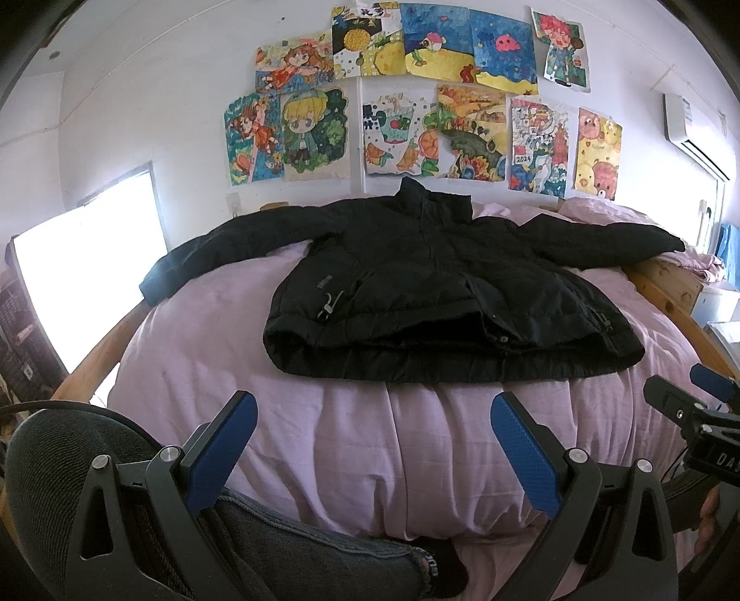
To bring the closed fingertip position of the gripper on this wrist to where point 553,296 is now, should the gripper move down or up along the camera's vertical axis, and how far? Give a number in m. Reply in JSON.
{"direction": "up", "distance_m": 0.052}

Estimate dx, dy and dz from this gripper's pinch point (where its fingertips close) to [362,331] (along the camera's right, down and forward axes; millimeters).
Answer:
(-7, -18, 114)

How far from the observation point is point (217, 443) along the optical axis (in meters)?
0.075

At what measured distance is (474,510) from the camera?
0.196 m

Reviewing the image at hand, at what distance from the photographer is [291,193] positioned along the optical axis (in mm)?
975

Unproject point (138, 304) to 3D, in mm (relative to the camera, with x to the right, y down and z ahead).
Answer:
(-328, -10, 302)

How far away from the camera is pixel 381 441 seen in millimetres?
212

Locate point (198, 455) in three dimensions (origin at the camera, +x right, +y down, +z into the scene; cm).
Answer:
(-5.1, 4.2, 6.5)

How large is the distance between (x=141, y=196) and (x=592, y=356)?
1642 millimetres

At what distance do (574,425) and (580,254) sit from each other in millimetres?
504

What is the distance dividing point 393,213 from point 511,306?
0.499 m

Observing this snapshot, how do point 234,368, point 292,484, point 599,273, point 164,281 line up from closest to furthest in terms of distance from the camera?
1. point 292,484
2. point 234,368
3. point 164,281
4. point 599,273

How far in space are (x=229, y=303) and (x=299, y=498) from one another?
222 mm

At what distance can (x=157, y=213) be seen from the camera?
1.030 m

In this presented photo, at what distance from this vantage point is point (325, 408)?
0.230m

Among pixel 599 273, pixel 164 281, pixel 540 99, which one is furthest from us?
pixel 540 99

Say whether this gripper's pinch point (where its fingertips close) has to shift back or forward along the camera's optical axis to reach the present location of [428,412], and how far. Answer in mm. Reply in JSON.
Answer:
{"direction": "forward", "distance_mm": 94}

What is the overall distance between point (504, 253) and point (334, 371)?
1.625 feet

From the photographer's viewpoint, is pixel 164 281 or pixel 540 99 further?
pixel 540 99

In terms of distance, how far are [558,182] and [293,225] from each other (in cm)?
101.1

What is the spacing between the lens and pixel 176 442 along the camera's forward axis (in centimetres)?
18.0

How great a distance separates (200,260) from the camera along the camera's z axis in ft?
1.287

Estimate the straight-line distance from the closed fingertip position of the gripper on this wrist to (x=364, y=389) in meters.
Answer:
0.115

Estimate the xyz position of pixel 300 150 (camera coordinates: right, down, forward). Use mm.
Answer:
(-256, -584, 889)

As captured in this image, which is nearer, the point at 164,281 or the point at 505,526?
the point at 505,526

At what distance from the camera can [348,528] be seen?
20.4 cm

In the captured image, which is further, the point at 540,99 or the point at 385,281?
the point at 540,99
